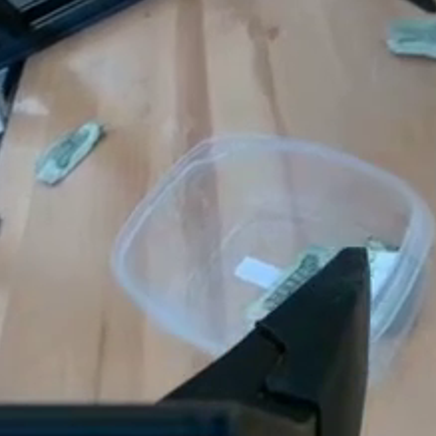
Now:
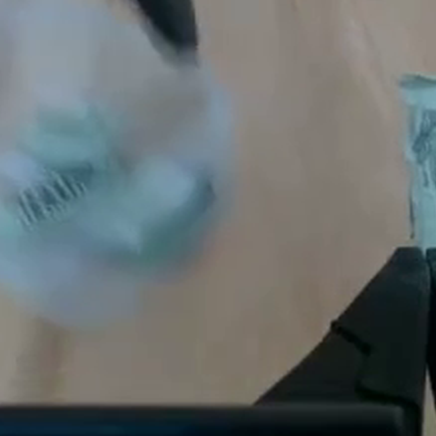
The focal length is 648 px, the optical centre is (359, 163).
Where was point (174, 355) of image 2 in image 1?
[433, 409]
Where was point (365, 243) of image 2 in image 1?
out of view
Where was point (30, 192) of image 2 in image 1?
[279, 294]
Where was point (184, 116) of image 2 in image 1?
[371, 200]
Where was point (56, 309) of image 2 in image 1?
hidden
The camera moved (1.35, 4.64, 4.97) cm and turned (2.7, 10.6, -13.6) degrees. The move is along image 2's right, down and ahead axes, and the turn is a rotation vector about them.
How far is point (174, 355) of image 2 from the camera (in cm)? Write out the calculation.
Same point in image 1: (433, 409)
Lens distortion: small
With the camera's turn undone = (433, 409) rotated by (-2.7, -10.6, 13.6) degrees = (249, 442)
Disparity in y = 442 − 355 = 87 px
Pixels from centre = 442 − 163 = 279 px
Depth = (focal length × move down − pixels from centre × move ahead) / disparity = (648 × 4.64 − 279 × 4.97) / 87 = (3006.72 − 1386.63) / 87 = 1620.09 / 87 = 18.6 cm
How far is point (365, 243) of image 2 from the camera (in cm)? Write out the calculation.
Same point in image 1: out of view, so can't triangulate
Depth ≈ 21.2 cm
